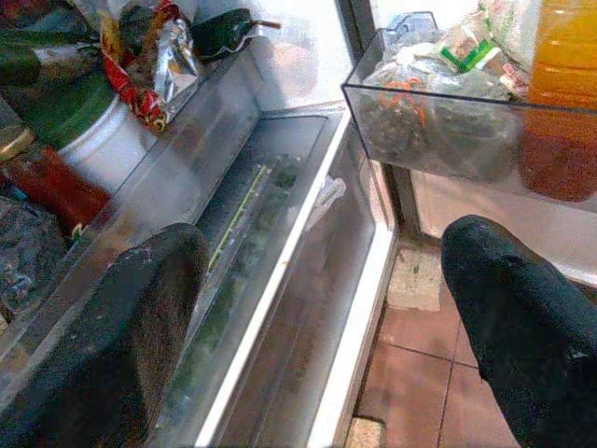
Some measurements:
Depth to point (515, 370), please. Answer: Point (515, 370) sits about 2.7 inches away.
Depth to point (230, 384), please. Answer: Point (230, 384) sits about 12.8 inches away.
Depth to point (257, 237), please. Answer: Point (257, 237) sits about 16.9 inches away.
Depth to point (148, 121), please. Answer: Point (148, 121) sits about 14.5 inches away.
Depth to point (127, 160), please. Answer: Point (127, 160) sits about 14.3 inches away.
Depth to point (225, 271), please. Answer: Point (225, 271) sits about 16.1 inches away.
